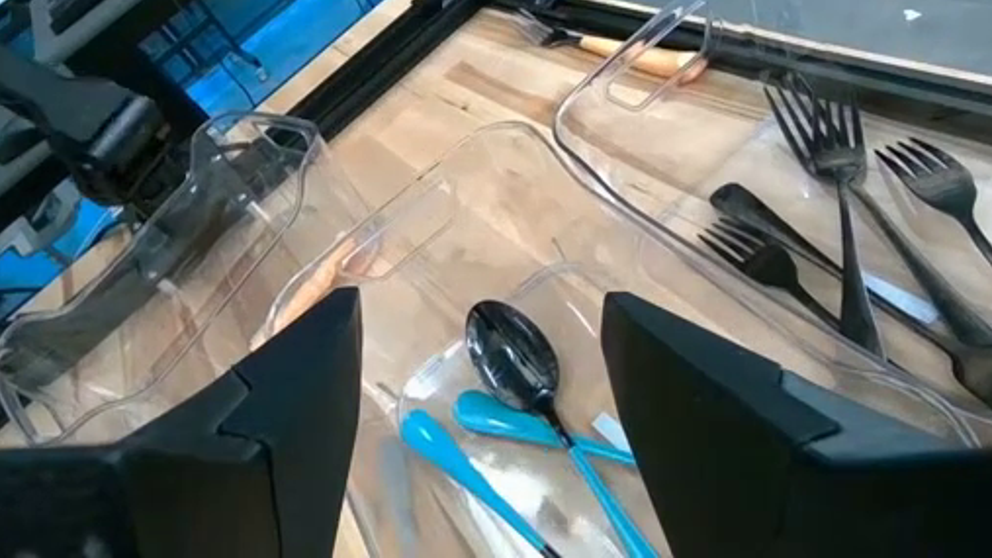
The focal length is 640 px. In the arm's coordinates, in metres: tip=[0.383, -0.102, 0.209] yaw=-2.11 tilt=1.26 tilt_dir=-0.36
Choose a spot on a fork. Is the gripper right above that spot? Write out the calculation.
Fork: pixel (938, 179)
Where the gripper would land: below the image
Error right in the image: about 0.154 m
Error up in the image: about 0.174 m
Image right, in the arm's axes = (cos(yaw), sin(yaw)) = (cos(-2.11), sin(-2.11)) = (-0.513, -0.858)
Image up, in the arm's axes = (-sin(yaw), cos(yaw)) = (0.858, -0.513)
Move = error right * image right + error up * image up = 0.154 * (-0.513, -0.858) + 0.174 * (0.858, -0.513) = (0.070, -0.221) m
Target = tip + move = (0.383, -0.102) + (0.070, -0.221) = (0.453, -0.323) m
Distance to move = sqrt(0.070^2 + (-0.221)^2) = 0.232 m
Lined up (within 0.02 m)? 0.232 >= 0.02, so no
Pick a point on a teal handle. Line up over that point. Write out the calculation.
Teal handle: pixel (486, 418)
Where the gripper would land: below the image
Error right in the image: about -0.094 m
Error up in the image: about 0.110 m
Image right, in the arm's axes = (cos(yaw), sin(yaw)) = (cos(-2.11), sin(-2.11)) = (-0.513, -0.858)
Image up, in the arm's axes = (-sin(yaw), cos(yaw)) = (0.858, -0.513)
Move = error right * image right + error up * image up = -0.094 * (-0.513, -0.858) + 0.110 * (0.858, -0.513) = (0.143, 0.024) m
Target = tip + move = (0.383, -0.102) + (0.143, 0.024) = (0.526, -0.078) m
Distance to move = sqrt(0.143^2 + 0.024^2) = 0.145 m
Lined up before the move (within 0.02 m)? 0.145 >= 0.02, so no
